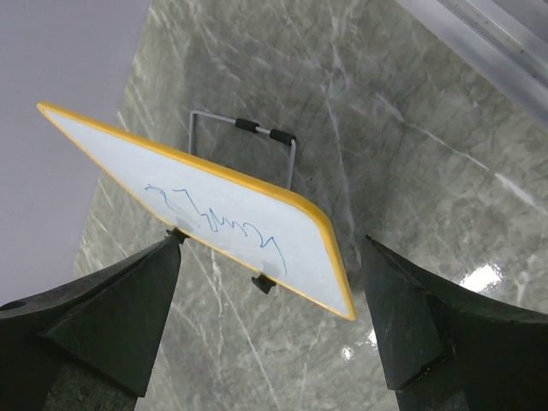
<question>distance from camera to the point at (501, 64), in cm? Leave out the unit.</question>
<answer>22.5</answer>
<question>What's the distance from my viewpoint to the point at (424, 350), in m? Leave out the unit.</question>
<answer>0.084</answer>
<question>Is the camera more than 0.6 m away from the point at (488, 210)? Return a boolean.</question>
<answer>false</answer>
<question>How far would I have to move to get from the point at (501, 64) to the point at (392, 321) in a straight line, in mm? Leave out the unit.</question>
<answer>210</answer>
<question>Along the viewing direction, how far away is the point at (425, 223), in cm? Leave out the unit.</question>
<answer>28.4</answer>
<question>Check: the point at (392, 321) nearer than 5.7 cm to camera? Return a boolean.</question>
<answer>false</answer>
